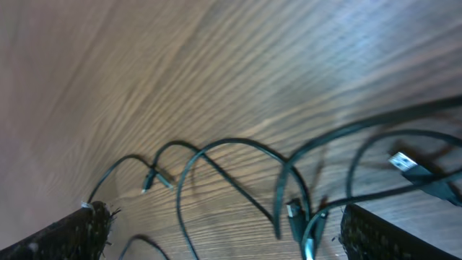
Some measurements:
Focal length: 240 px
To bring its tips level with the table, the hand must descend one hundred thirty-one millimetres.
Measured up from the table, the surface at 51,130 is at zero millimetres.
